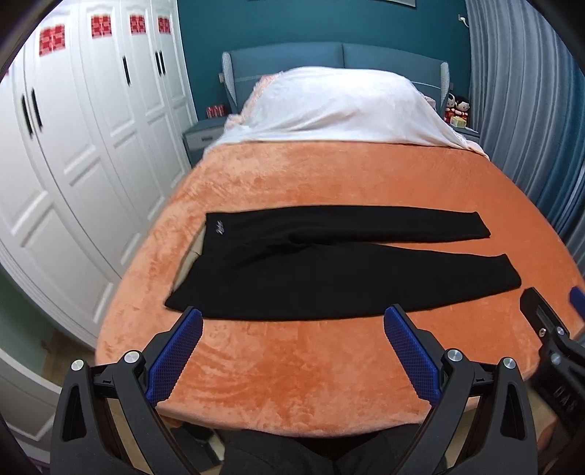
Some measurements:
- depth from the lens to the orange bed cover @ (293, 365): 13.9 inches
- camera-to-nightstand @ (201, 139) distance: 67.5 inches
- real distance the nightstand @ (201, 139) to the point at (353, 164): 58.2 inches
